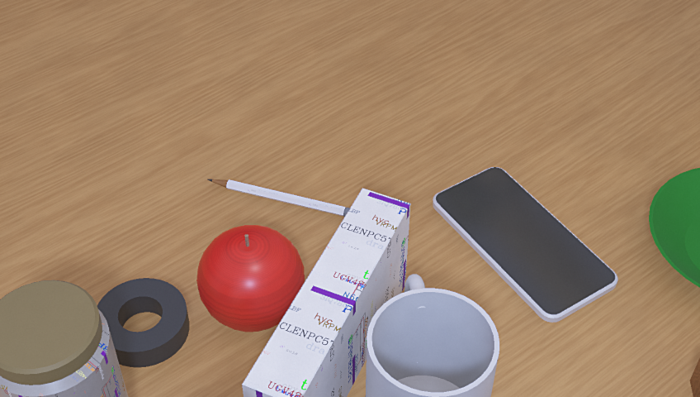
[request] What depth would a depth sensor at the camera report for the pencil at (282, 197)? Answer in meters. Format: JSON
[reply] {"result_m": 0.823}
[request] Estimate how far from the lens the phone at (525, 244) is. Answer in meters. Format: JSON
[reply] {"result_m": 0.787}
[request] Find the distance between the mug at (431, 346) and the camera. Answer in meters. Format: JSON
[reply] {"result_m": 0.682}
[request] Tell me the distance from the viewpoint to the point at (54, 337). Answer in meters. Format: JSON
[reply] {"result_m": 0.573}
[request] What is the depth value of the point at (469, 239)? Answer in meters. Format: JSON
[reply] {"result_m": 0.792}
